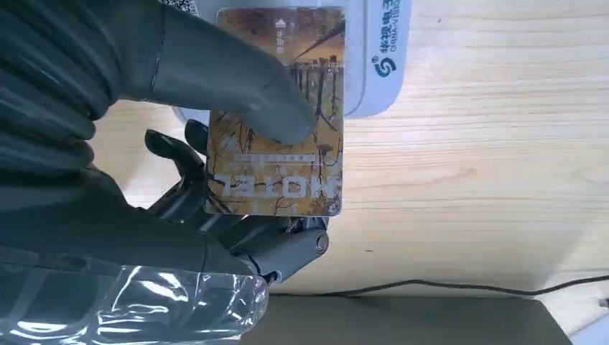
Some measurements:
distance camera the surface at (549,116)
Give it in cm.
20.2 centimeters

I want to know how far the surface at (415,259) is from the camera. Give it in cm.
34.2 centimeters

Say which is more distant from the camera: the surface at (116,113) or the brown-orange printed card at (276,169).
The surface at (116,113)

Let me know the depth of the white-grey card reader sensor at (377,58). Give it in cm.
18.3 centimeters

